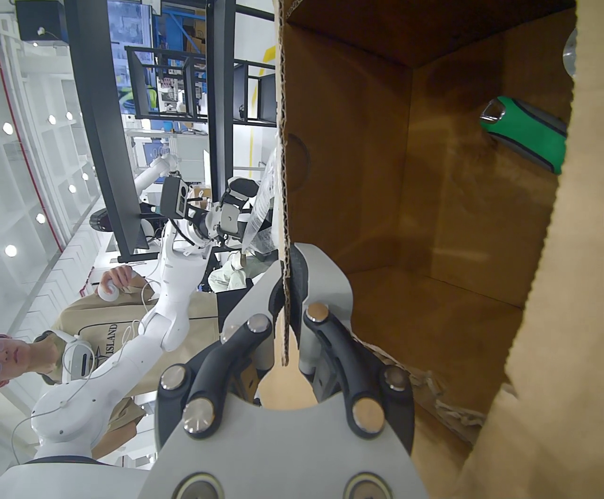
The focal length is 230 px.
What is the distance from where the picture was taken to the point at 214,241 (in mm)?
503

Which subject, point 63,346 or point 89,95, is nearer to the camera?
point 89,95

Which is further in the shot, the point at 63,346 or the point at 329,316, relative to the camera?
the point at 63,346

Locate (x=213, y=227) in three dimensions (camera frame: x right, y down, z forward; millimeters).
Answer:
(-160, -44, 444)

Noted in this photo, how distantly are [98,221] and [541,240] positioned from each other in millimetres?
1980

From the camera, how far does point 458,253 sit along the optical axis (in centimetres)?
20.6

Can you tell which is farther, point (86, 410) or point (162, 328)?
point (162, 328)

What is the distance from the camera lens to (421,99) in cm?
20.0

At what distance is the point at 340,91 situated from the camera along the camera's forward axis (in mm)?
169

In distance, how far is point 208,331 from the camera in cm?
89.5

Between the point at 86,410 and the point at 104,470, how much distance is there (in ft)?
0.444

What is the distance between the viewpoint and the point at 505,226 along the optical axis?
0.172 metres

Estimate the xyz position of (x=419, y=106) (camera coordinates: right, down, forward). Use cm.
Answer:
(11.8, -13.6, 20.3)

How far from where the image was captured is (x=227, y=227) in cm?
44.0

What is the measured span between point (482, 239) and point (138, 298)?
1.068 m

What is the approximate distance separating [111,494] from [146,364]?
26.2 cm

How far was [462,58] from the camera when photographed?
0.570 ft

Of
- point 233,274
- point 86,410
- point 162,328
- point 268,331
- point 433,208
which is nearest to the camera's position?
point 268,331

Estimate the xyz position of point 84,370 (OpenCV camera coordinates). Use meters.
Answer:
(-0.710, 0.403, 0.740)

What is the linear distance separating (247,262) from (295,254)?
133.8 cm

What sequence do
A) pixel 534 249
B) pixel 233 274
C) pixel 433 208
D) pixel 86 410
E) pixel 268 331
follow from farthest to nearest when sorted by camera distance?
pixel 233 274
pixel 86 410
pixel 433 208
pixel 534 249
pixel 268 331

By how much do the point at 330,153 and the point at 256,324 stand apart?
0.150 metres

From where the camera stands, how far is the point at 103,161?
0.558 m
